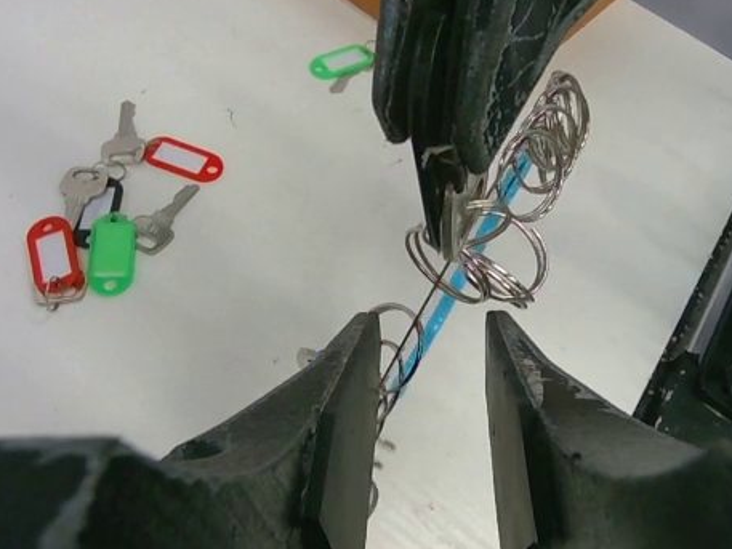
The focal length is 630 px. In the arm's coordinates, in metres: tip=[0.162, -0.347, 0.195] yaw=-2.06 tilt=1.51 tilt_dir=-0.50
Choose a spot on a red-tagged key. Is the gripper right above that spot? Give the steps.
Red-tagged key: pixel (172, 156)
Spot straight below the gripper: (430, 324)
Error right in the image ≈ -0.125 m
Error up in the image ≈ 0.194 m
Image right, in the arm's axes = (cos(yaw), sin(yaw)) = (cos(-2.06), sin(-2.06)) = (-0.470, -0.883)
Image up, in the arm's axes = (-sin(yaw), cos(yaw)) = (0.883, -0.470)
Move = error right * image right + error up * image up = -0.125 * (-0.470, -0.883) + 0.194 * (0.883, -0.470) = (0.230, 0.019) m
Goal = tip + move = (0.162, -0.347) + (0.230, 0.019) = (0.392, -0.328) m
Distance to move = sqrt(0.230^2 + 0.019^2) = 0.231 m
Lined up (within 0.02 m)? 0.231 >= 0.02, so no
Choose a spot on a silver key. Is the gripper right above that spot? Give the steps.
Silver key: pixel (154, 229)
Spot straight below the gripper: (430, 324)
Error right in the image ≈ -0.122 m
Error up in the image ≈ 0.139 m
Image right, in the arm's axes = (cos(yaw), sin(yaw)) = (cos(-2.06), sin(-2.06)) = (-0.470, -0.883)
Image up, in the arm's axes = (-sin(yaw), cos(yaw)) = (0.883, -0.470)
Move = error right * image right + error up * image up = -0.122 * (-0.470, -0.883) + 0.139 * (0.883, -0.470) = (0.180, 0.042) m
Goal = tip + move = (0.162, -0.347) + (0.180, 0.042) = (0.342, -0.305) m
Distance to move = sqrt(0.180^2 + 0.042^2) = 0.185 m
Lined up (within 0.02 m)? 0.185 >= 0.02, so no
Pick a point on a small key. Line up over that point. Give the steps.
Small key: pixel (127, 148)
Spot straight below the gripper: (430, 324)
Error right in the image ≈ -0.151 m
Error up in the image ≈ 0.195 m
Image right, in the arm's axes = (cos(yaw), sin(yaw)) = (cos(-2.06), sin(-2.06)) = (-0.470, -0.883)
Image up, in the arm's axes = (-sin(yaw), cos(yaw)) = (0.883, -0.470)
Move = error right * image right + error up * image up = -0.151 * (-0.470, -0.883) + 0.195 * (0.883, -0.470) = (0.243, 0.042) m
Goal = tip + move = (0.162, -0.347) + (0.243, 0.042) = (0.405, -0.305) m
Distance to move = sqrt(0.243^2 + 0.042^2) = 0.247 m
Already lined up (within 0.02 m)? 0.247 >= 0.02, so no
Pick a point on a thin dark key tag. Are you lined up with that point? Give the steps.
Thin dark key tag: pixel (108, 204)
Spot straight below the gripper: (430, 324)
Error right in the image ≈ -0.151 m
Error up in the image ≈ 0.153 m
Image right, in the arm's axes = (cos(yaw), sin(yaw)) = (cos(-2.06), sin(-2.06)) = (-0.470, -0.883)
Image up, in the arm's axes = (-sin(yaw), cos(yaw)) = (0.883, -0.470)
Move = error right * image right + error up * image up = -0.151 * (-0.470, -0.883) + 0.153 * (0.883, -0.470) = (0.206, 0.061) m
Goal = tip + move = (0.162, -0.347) + (0.206, 0.061) = (0.368, -0.286) m
Distance to move = sqrt(0.206^2 + 0.061^2) = 0.215 m
Lined up (within 0.02 m)? 0.215 >= 0.02, so no
